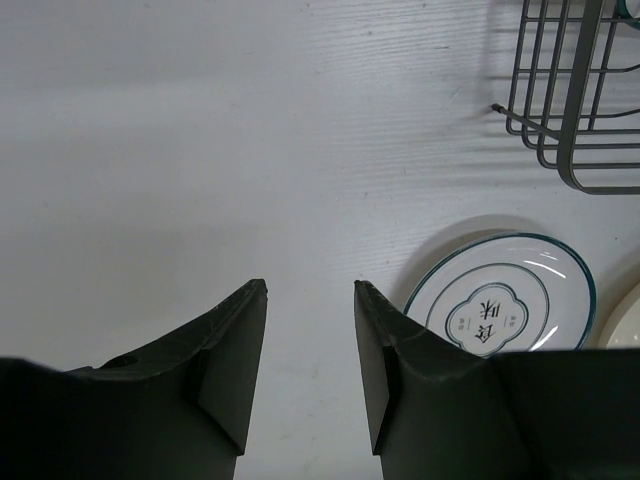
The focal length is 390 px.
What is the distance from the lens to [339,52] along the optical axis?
266 millimetres

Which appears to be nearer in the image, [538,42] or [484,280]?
[538,42]

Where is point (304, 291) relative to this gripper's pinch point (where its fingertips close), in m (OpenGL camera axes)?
(-0.010, -0.022, -0.181)

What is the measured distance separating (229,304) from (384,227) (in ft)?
0.72

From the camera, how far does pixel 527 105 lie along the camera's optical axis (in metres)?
0.27

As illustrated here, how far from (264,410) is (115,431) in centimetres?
35.1

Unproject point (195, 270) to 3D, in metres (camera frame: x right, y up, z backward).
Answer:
(-0.102, -0.020, -0.313)

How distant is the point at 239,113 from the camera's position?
10.77 inches

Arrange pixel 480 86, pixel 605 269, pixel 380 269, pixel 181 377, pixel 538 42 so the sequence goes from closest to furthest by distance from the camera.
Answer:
1. pixel 181 377
2. pixel 538 42
3. pixel 480 86
4. pixel 380 269
5. pixel 605 269

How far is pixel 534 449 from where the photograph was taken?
31 millimetres

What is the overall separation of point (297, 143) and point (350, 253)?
0.10 meters

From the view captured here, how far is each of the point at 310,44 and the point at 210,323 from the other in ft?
0.74

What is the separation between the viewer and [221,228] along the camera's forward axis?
0.30m

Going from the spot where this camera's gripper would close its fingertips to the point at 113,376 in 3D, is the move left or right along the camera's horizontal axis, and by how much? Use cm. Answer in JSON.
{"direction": "left", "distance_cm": 2.6}

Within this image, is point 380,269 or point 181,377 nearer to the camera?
point 181,377

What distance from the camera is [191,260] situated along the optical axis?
30.9cm

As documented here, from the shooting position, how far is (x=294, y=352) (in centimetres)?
35.2

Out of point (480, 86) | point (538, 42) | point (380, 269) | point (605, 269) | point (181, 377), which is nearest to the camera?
point (181, 377)

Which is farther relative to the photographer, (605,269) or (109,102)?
(605,269)

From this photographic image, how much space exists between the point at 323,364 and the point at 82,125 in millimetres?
270

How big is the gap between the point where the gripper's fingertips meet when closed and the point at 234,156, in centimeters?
16.7

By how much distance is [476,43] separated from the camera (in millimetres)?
273

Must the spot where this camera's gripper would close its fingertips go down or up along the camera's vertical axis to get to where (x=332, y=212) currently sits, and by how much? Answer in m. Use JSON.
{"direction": "up", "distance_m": 0.042}

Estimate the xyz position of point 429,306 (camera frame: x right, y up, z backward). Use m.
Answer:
(0.094, -0.053, -0.344)

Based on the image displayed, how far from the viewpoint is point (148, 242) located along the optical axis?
11.82 inches

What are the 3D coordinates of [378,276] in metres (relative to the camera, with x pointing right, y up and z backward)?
(0.047, -0.026, -0.332)

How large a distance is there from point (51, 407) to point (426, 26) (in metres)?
0.30
